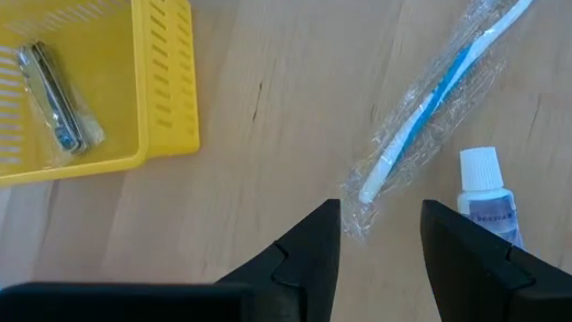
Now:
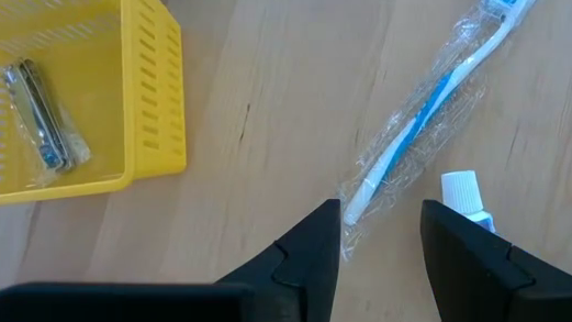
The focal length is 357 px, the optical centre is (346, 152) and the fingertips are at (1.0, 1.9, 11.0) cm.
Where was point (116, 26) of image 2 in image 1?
[127, 5]
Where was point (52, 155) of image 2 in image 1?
[67, 137]
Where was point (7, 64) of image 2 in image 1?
[19, 46]
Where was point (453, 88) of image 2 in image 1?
[471, 62]
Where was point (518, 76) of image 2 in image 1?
[541, 48]
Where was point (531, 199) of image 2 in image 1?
[554, 175]
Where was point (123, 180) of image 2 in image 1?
[137, 158]
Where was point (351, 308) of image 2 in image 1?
[367, 287]
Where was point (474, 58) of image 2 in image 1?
[495, 30]
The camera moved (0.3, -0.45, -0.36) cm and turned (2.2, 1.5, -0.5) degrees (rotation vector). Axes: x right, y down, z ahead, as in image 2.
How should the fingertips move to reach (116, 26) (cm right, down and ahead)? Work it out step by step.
Match in image 1: (127, 5)
Lens distortion: small
Without the rotation = (127, 5) rotated by (-2.2, -1.5, 0.5) degrees = (119, 17)
Disparity in y = 17 − 26 = -9 px, too small to triangulate
Depth ≈ 20.7 cm
Right of the camera ≈ -13.5 cm
Down from the camera ≈ -7.4 cm
From the fingertips = (right, down, depth) − fingertips = (-13.5, -7.4, 20.7) − (1.0, 1.9, 11.0) = (-14.5, -9.3, 9.7) cm
If I closed now, would that point be between the fingertips? no
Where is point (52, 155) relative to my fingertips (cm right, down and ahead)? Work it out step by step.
Match in image 1: (67, 137)
Lens distortion: small
Without the rotation = (67, 137) rotated by (-2.2, -1.5, 0.5) degrees = (52, 148)
Disparity in y = 148 − 155 = -7 px, too small to triangulate
Depth ≈ 21.1 cm
Right of the camera ≈ -17.7 cm
Down from the camera ≈ 0.2 cm
From the fingertips = (right, down, depth) − fingertips = (-17.7, 0.2, 21.1) − (1.0, 1.9, 11.0) = (-18.7, -1.7, 10.1) cm
If I closed now, would that point be between the fingertips? no
